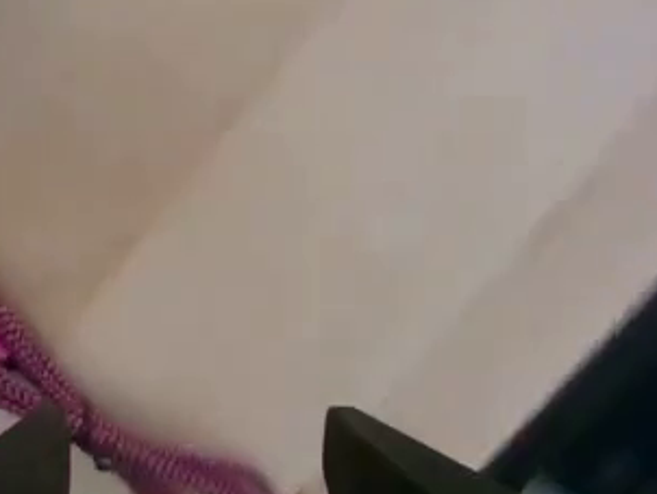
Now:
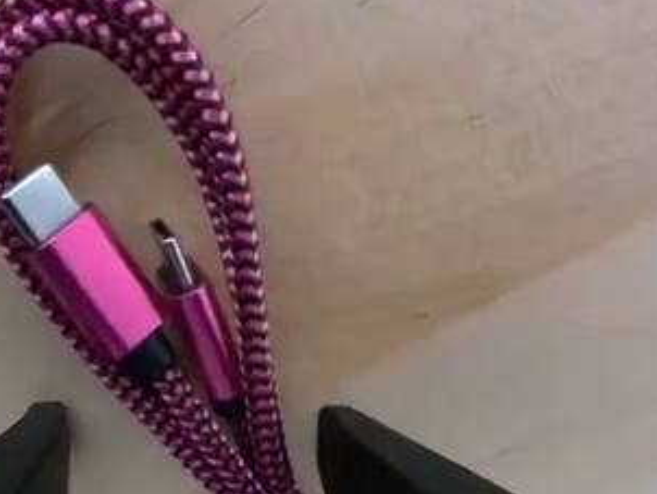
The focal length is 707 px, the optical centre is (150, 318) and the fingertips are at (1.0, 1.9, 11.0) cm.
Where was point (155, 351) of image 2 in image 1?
out of view
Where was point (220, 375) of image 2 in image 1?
out of view
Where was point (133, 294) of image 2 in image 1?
out of view
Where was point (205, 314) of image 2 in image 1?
out of view
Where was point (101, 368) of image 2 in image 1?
out of view
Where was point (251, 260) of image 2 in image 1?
out of view
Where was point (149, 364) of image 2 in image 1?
out of view
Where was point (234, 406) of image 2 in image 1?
[12, 361]
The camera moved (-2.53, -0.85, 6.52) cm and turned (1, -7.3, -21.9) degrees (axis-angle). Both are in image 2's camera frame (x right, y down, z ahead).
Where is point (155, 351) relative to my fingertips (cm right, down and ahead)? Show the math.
Same point in image 1: out of view, so can't triangulate
Estimated depth ≈ 9.2 cm
Right of the camera = (x − centre x) × depth / focal length = (155 − 150) × 9.2 / 707 = 0.1 cm
Down from the camera = (y − centre y) × depth / focal length = (351 − 318) × 9.2 / 707 = 0.4 cm
From the fingertips = (right, down, depth) − fingertips = (0.1, 0.4, 9.2) − (1.0, 1.9, 11.0) = (-0.9, -1.5, -1.8) cm
Between the fingers? no
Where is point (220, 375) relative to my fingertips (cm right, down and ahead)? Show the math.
Same point in image 1: out of view, so can't triangulate
Estimated depth ≈ 9.7 cm
Right of the camera = (x − centre x) × depth / focal length = (220 − 150) × 9.7 / 707 = 1.0 cm
Down from the camera = (y − centre y) × depth / focal length = (375 − 318) × 9.7 / 707 = 0.8 cm
From the fingertips = (right, down, depth) − fingertips = (1.0, 0.8, 9.7) − (1.0, 1.9, 11.0) = (0.0, -1.1, -1.3) cm
Between the fingers? maybe
